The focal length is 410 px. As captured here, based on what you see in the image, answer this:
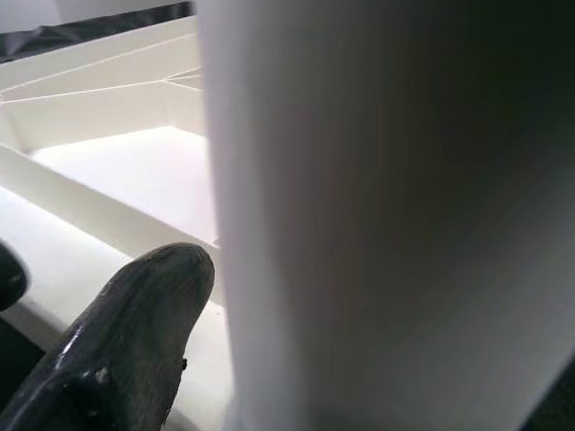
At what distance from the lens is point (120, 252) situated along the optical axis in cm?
16.6

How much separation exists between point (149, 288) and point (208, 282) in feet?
0.08

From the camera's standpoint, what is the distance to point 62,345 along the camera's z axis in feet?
0.20

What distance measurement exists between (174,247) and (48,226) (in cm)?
12.9

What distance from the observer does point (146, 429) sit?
65mm

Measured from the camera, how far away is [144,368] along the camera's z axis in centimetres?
6.6

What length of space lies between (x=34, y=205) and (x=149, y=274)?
16.5 cm

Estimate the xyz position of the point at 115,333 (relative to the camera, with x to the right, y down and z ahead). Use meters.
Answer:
(-0.026, 0.018, 0.062)

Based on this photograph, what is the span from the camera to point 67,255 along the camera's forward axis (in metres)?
0.17

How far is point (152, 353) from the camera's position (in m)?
0.07

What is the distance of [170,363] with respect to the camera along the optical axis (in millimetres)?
74

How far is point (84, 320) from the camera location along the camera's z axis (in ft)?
0.21

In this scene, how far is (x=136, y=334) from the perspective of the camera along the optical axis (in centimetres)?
6.4

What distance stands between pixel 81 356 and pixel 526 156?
69mm

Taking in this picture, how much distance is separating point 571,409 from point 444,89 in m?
0.05

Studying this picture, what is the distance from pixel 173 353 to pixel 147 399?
10 mm

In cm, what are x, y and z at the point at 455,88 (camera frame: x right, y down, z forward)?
(2.1, -1.6, 5.1)

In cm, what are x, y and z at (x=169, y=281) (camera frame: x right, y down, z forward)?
(-2.2, 1.2, 7.6)
